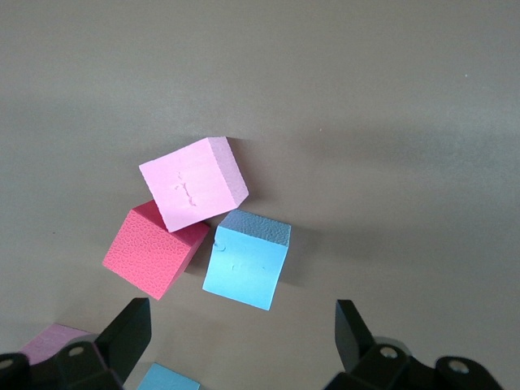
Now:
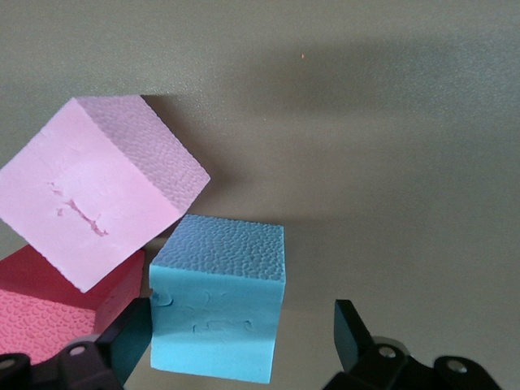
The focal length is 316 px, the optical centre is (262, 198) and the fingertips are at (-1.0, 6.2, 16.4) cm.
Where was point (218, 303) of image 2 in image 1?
[249, 254]
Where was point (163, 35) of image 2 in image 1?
[245, 106]
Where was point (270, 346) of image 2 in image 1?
[273, 285]
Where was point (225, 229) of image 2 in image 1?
[256, 219]
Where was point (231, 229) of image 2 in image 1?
[260, 220]
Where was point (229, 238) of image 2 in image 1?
[259, 224]
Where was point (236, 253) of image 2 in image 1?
[262, 231]
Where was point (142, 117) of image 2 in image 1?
[226, 151]
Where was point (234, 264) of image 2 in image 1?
[261, 235]
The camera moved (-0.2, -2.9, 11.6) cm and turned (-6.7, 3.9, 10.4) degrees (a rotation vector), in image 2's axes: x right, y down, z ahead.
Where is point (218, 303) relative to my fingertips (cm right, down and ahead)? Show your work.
Match in image 1: (249, 254)
Lens distortion: small
Corrected for the turn = (249, 254) rotated by (6.7, -3.9, -10.4) degrees = (235, 220)
Shift in y = 220 - 303 = -83 px
Pixels from centre = 220 - 198 = 22 px
Depth = (focal length · move down - pixels from centre · move ahead) / shift = (316 · (-2.9) - 22 · 11.6) / (-83) = (-916.4 - 255.2) / (-83) = -1171.6 / (-83) = 14.1 cm
Right of the camera = (x - centre x) · depth / focal length = (218 - 262) · 14.1 / 316 = -2.0 cm
Down from the camera = (y - centre y) · depth / focal length = (303 - 198) · 14.1 / 316 = 4.7 cm
From the fingertips = (right, down, depth) - fingertips = (-2.0, 4.7, 14.1) - (-1.0, 6.2, 16.4) = (-1.0, -1.5, -2.3) cm
If I closed now, would that point be between the fingertips? maybe
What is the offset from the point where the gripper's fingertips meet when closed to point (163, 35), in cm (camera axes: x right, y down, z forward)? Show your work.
Match in image 1: (245, 106)
Lens distortion: small
Corrected for the turn = (245, 106) rotated by (6.7, -3.9, -10.4) degrees = (202, 70)
Shift in x = 202 - 163 = 39 px
Pixels from centre = 202 - 262 = -60 px
Depth = (focal length · move right - pixels from centre · move ahead) / shift = (316 · (-0.2) - (-60) · 11.6) / 39 = (-63.2 - (-696)) / 39 = 632.8 / 39 = 16.2 cm
Right of the camera = (x - centre x) · depth / focal length = (163 - 262) · 16.2 / 316 = -5.1 cm
Down from the camera = (y - centre y) · depth / focal length = (35 - 198) · 16.2 / 316 = -8.4 cm
From the fingertips = (right, down, depth) - fingertips = (-5.1, -8.4, 16.2) - (-1.0, 6.2, 16.4) = (-4.1, -14.6, -0.2) cm
If I closed now, would that point be between the fingertips? no
